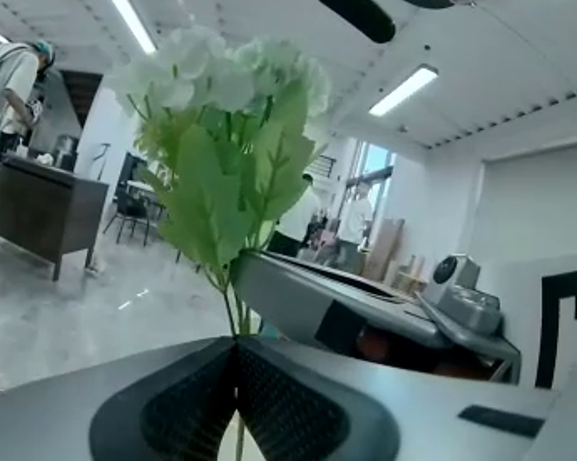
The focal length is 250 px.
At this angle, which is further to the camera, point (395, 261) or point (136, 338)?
point (395, 261)

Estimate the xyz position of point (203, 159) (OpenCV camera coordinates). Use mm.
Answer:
(-37, -31, 104)

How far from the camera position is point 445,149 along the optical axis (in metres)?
3.93

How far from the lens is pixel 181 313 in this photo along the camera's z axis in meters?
1.74

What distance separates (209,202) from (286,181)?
4.2cm

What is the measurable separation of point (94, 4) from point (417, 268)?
5166mm

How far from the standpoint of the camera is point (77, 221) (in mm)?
1382

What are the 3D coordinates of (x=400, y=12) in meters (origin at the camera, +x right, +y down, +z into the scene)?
(1.082, -1.871, 1.764)

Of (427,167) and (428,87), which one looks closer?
(428,87)

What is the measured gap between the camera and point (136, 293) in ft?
5.66

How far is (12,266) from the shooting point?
1.13m

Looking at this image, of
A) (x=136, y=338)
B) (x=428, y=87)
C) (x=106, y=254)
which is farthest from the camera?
(x=428, y=87)

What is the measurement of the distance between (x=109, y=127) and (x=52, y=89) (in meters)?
1.72

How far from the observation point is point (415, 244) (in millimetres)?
4247

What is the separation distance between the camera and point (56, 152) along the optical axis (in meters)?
3.44

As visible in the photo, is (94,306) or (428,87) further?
(428,87)

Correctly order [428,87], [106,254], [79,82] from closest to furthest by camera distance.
[106,254], [428,87], [79,82]

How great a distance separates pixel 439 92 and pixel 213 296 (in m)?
3.50

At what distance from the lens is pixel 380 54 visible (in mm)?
2404

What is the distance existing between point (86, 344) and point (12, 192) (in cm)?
130.4

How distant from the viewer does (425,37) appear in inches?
77.13

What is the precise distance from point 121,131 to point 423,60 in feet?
14.51

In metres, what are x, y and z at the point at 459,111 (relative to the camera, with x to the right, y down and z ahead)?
(2.332, -1.520, 2.977)
